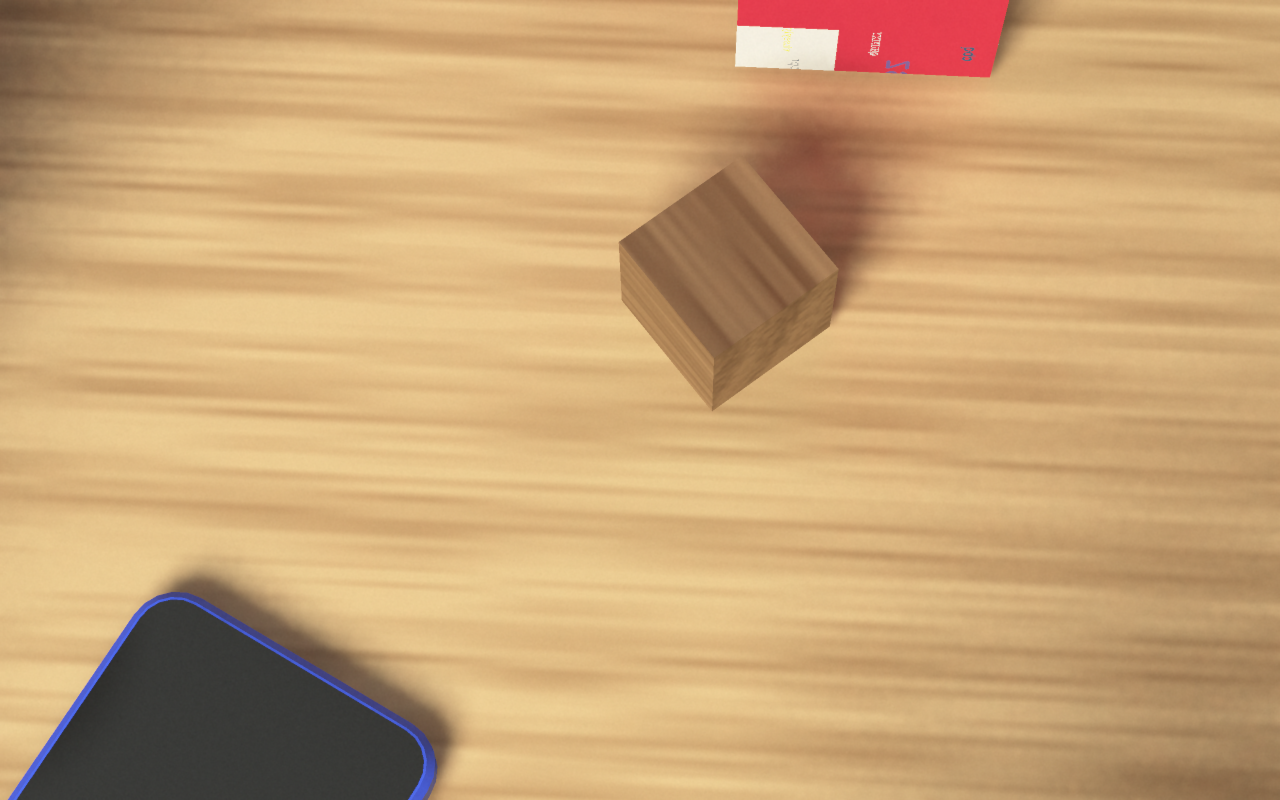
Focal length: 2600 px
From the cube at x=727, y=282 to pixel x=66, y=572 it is 147 mm.
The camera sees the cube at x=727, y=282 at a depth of 515 mm.
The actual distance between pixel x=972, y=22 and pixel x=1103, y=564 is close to 115 mm.
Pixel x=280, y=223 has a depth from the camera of 555 mm.
